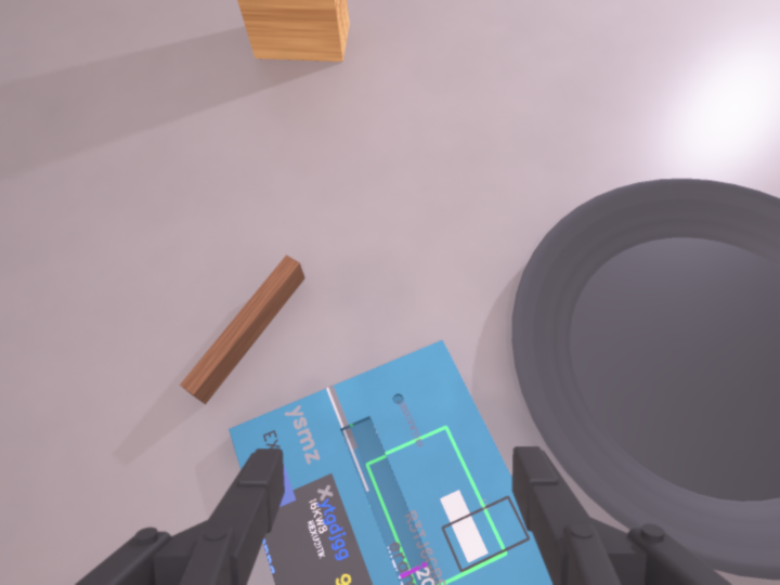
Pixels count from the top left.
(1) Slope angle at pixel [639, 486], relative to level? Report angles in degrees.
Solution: 22°
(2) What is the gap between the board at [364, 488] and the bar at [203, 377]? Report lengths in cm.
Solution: 2.5 centimetres
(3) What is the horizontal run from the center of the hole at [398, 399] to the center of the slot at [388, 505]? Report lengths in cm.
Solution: 5.7 centimetres
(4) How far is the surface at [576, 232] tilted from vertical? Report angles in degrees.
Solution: 68°
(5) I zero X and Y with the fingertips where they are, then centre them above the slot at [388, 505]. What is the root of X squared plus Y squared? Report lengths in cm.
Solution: 0.9 centimetres
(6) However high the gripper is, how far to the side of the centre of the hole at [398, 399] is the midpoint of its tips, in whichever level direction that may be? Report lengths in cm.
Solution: 6.1 centimetres
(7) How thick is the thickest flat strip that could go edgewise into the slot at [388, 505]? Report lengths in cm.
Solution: 1.8 centimetres
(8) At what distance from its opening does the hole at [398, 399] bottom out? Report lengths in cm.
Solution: 0.4 centimetres
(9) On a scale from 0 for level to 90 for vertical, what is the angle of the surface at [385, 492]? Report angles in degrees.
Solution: 0°
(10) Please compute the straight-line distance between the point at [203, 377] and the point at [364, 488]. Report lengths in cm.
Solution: 10.8 centimetres
